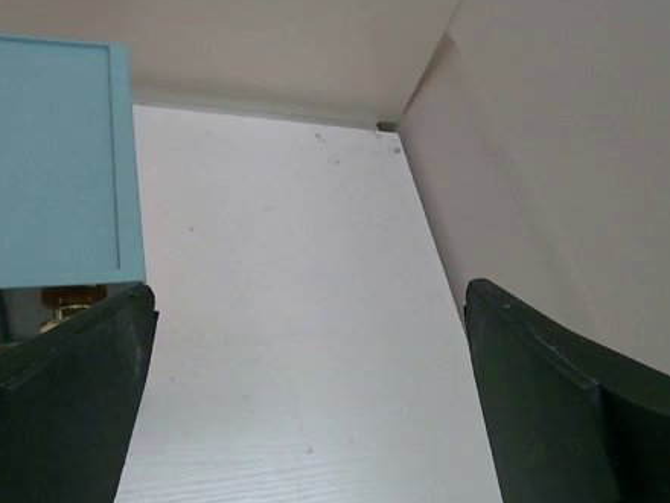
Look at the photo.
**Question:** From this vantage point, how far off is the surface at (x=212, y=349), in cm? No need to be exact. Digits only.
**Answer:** 51

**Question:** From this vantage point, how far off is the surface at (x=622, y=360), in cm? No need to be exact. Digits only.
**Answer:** 9

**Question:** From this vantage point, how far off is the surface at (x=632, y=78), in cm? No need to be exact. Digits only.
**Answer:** 43

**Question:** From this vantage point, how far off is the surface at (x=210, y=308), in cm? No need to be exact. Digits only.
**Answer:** 53

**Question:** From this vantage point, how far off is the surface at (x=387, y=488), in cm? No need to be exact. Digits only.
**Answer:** 49

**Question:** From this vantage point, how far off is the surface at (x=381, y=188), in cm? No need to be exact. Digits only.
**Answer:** 69

